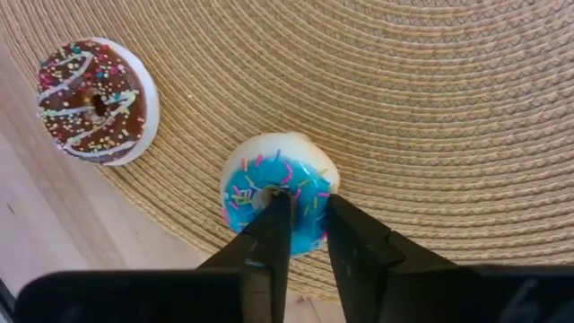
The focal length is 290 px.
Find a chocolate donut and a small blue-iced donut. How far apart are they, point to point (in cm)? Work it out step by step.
Chocolate donut: pixel (99, 102), depth ~ 11.3 cm
Small blue-iced donut: pixel (278, 161), depth ~ 10.1 cm
Gap in the image plane ~ 7.4 cm
Depth gap = 11.3 - 10.1 = 1.2 cm
Straight-line distance = sqrt(gap in the image plane**2 + depth gap**2) = sqrt(7.4**2 + 1.2**2) = 7.5 cm
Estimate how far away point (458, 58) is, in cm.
9.5
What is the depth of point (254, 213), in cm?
10.8
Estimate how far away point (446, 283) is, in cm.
4.1
